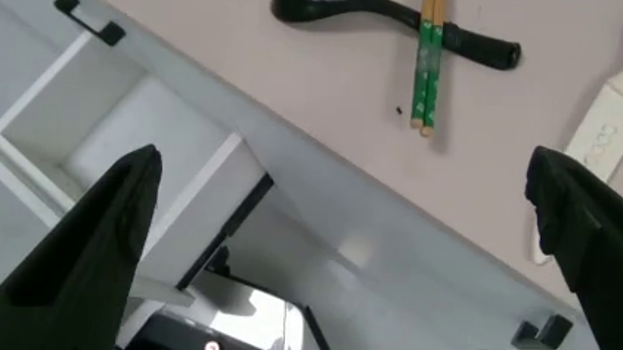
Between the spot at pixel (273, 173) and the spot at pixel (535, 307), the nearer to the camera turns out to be the spot at pixel (535, 307).
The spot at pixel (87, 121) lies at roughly 804 mm from the camera.
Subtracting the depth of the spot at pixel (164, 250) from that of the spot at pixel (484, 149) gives -333 mm.
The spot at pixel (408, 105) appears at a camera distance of 303 mm.
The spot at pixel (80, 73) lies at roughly 739 mm from the camera.
